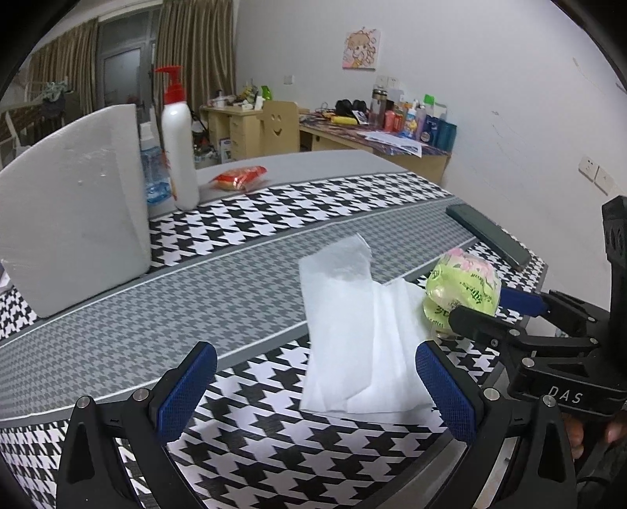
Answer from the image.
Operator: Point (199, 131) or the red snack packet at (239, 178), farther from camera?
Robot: Comparing point (199, 131) with the red snack packet at (239, 178), the object at greater depth is point (199, 131).
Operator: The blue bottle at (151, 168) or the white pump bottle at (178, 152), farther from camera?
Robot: Comparing the blue bottle at (151, 168) with the white pump bottle at (178, 152), the object at greater depth is the blue bottle.
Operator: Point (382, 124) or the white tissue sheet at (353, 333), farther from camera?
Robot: Comparing point (382, 124) with the white tissue sheet at (353, 333), the object at greater depth is point (382, 124).
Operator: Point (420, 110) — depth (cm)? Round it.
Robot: In this image, the depth of point (420, 110) is roughly 88 centimeters.
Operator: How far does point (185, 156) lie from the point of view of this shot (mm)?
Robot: In camera coordinates, point (185, 156) has a depth of 238 millimeters.
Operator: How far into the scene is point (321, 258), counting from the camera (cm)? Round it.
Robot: The distance from the camera to point (321, 258) is 19 centimeters.
